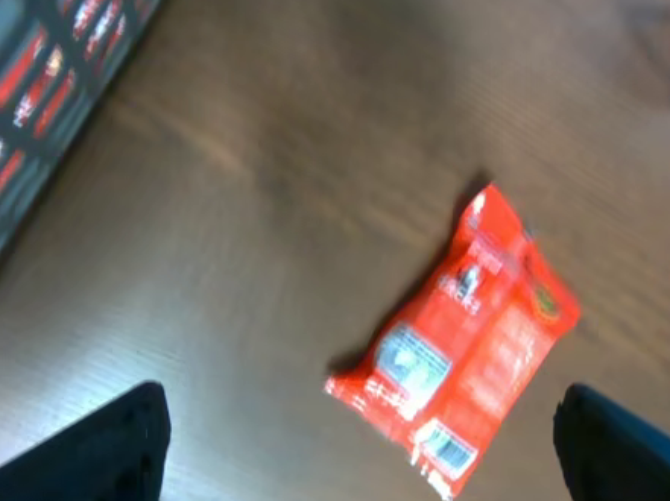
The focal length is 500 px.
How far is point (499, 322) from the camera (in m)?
0.305
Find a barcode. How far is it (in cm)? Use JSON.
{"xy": [455, 454], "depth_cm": 30.0}
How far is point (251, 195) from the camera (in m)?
0.303
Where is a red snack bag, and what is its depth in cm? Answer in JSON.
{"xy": [441, 377], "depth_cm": 29.5}
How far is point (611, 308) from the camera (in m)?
0.368
